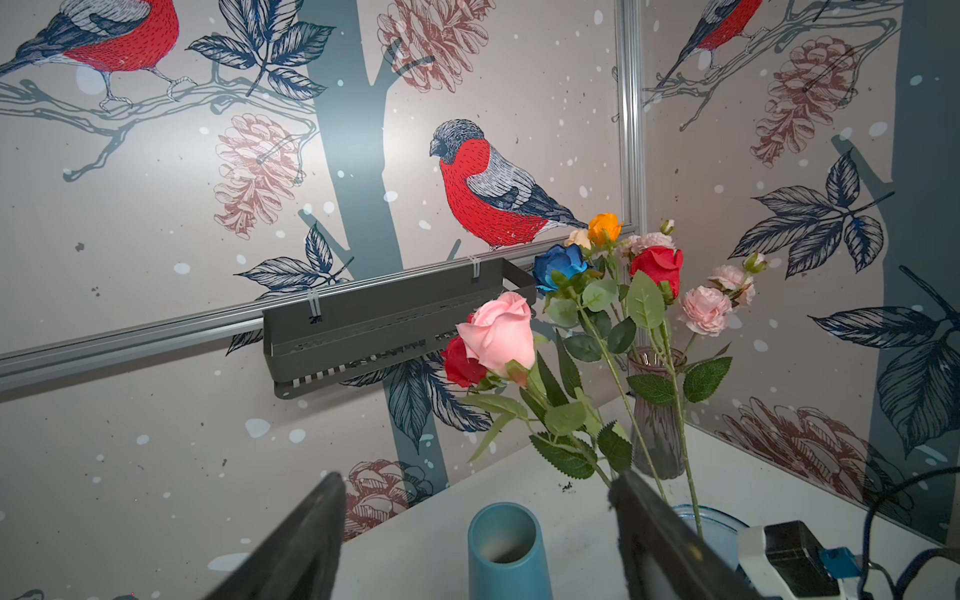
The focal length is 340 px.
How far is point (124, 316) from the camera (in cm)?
44.9
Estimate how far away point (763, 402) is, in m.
0.676
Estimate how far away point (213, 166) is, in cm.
47.8
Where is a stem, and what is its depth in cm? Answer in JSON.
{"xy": [588, 321], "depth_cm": 36.8}
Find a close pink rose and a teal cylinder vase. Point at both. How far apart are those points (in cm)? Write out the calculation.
Close pink rose: pixel (498, 336), depth ≈ 22.7 cm
Teal cylinder vase: pixel (504, 538), depth ≈ 36.1 cm
Gap in the image plane ≈ 21.9 cm
Depth gap = 36.1 − 22.7 = 13.4 cm
Distance = √(gap in the image plane² + depth gap²) = √(21.9² + 13.4²) = 25.7 cm
